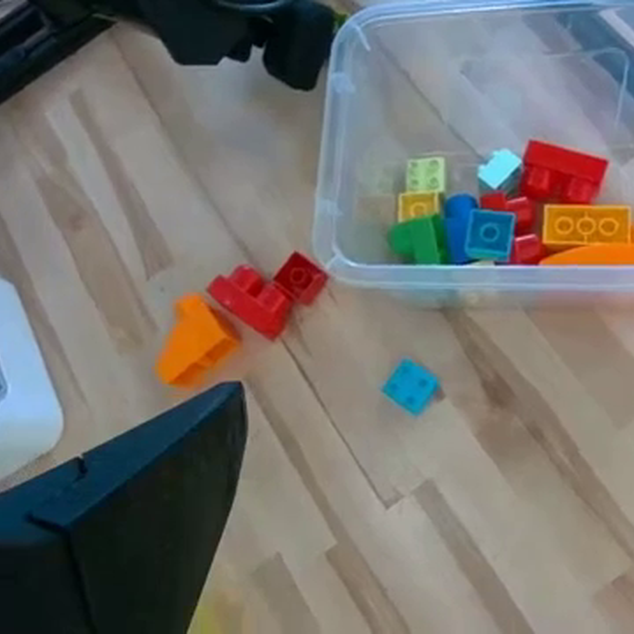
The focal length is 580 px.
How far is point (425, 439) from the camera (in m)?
0.443
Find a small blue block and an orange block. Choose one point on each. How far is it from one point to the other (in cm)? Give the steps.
Small blue block: pixel (411, 386), depth: about 43.4 cm
Orange block: pixel (203, 340), depth: about 46.0 cm
Gap across the image: about 17.0 cm
Depth gap = 46.0 - 43.4 = 2.6 cm
Straight-line distance = sqrt(gap across the image^2 + depth gap^2) = sqrt(17.0^2 + 2.6^2) = 17.2 cm
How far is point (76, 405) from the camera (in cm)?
50.0
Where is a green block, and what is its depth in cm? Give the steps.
Location: (418, 240)
Edge pixels: (390, 239), (444, 239)
Span in pixels = 444 - 390 = 54 px
True span: about 4.3 cm
Depth = focal length * true span / span in pixels = 580 * 4.3 / 54 = 46.2 cm
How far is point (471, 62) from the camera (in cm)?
51.7
